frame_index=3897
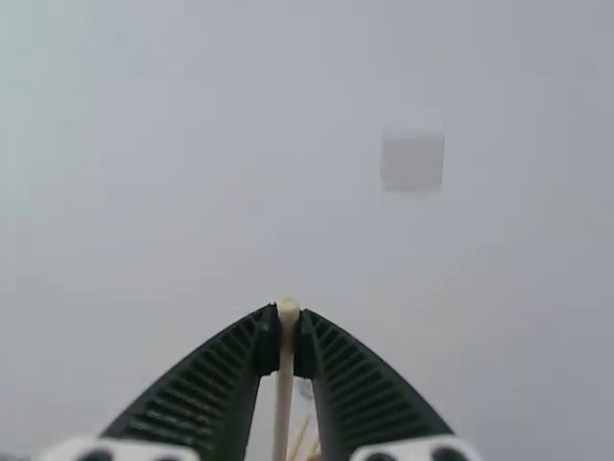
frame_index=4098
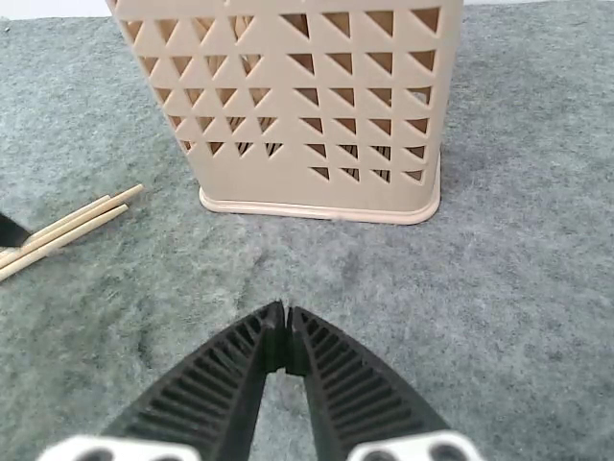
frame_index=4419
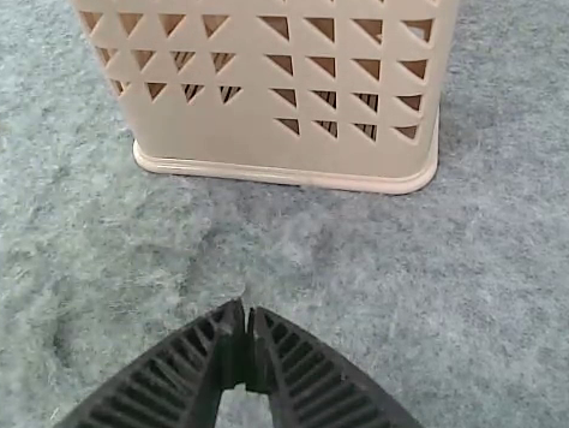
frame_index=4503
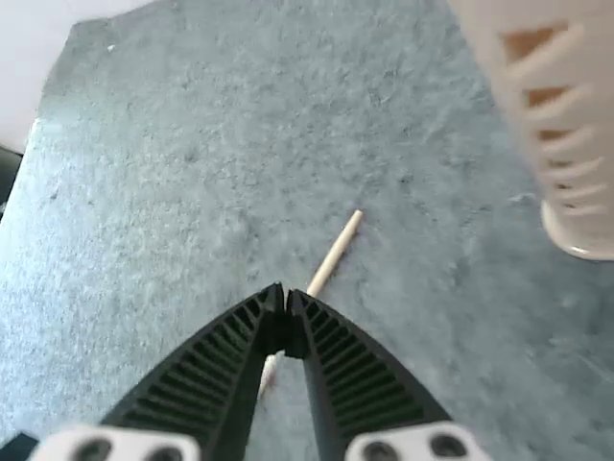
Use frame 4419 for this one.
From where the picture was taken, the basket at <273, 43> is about 0.188 meters away.
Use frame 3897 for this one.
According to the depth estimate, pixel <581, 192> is 0.377 meters from the camera.
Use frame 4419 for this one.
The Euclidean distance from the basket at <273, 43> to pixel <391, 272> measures 0.096 meters.
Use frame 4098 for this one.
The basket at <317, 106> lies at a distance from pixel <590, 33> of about 0.268 meters.
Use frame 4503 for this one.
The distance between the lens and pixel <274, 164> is 0.289 meters.
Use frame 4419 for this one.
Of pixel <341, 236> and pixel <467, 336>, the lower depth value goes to pixel <467, 336>.
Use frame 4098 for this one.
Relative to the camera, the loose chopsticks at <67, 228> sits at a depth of 0.259 meters.
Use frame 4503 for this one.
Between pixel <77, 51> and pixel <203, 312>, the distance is 0.511 meters.
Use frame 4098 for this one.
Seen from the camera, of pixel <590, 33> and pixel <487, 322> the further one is pixel <590, 33>.
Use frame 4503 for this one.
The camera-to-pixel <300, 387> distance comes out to 0.220 meters.
